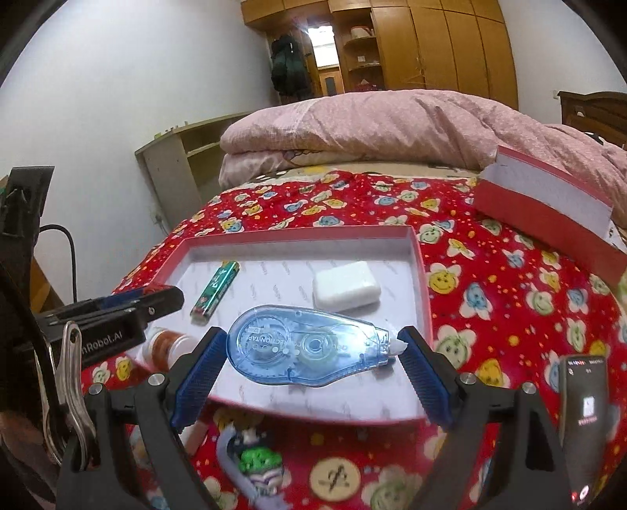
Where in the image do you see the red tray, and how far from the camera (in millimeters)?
(314, 411), 144 millimeters

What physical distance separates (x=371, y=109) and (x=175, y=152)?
1.048 meters

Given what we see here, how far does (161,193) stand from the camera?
1.259 metres

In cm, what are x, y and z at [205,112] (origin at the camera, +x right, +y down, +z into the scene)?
(-88.6, -124.7, 155.1)

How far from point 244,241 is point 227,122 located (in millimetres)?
1600

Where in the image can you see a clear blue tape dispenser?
(310, 346)

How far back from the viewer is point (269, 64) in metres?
2.326

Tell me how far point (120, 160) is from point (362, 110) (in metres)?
1.328

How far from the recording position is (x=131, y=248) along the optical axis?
3.740 ft

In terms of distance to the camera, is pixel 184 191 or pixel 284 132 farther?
pixel 184 191

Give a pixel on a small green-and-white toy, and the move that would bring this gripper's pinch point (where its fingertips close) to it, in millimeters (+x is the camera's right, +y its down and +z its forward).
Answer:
(261, 465), offset (-34, 88, -21)

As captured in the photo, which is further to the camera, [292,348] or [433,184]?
[433,184]

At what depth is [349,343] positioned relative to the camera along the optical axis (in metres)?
0.103

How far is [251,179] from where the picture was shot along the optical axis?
0.728m

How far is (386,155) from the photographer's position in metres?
0.586

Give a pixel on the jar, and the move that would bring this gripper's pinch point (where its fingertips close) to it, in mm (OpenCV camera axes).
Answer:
(167, 346), offset (-115, 27, 26)

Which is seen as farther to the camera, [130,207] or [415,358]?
[130,207]

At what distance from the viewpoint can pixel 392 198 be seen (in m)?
0.363

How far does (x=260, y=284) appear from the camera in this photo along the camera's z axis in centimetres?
24.6

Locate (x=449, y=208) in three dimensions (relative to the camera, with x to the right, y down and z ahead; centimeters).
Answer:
(20.7, -8.4, 32.1)

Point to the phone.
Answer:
[583,424]

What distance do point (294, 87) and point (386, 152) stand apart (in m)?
2.480
